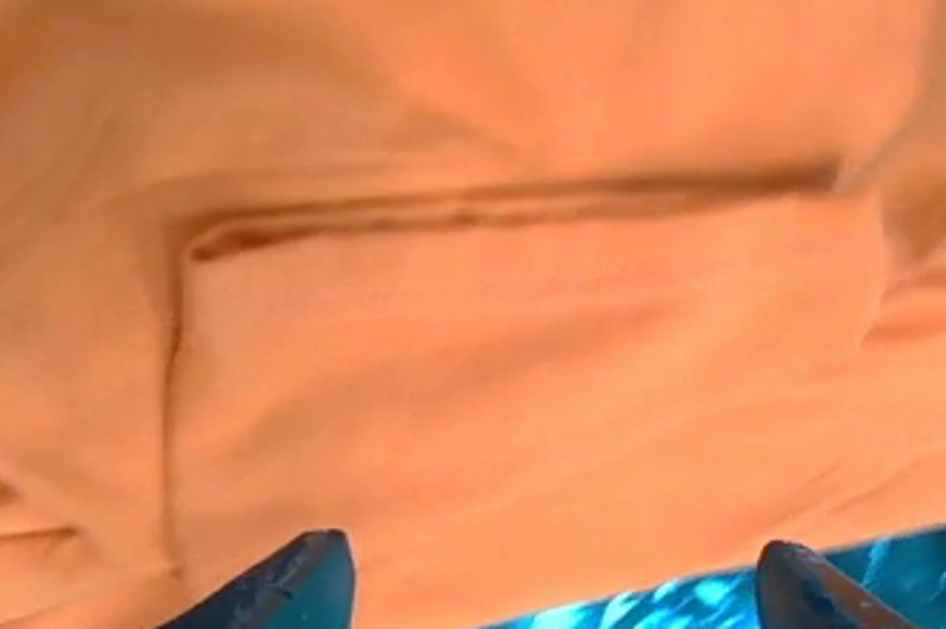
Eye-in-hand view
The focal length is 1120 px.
How far should I advance the hand so its fingertips are level with the orange cloth at column 567, row 172? Round it. Reply in plain English. 10 cm or so.
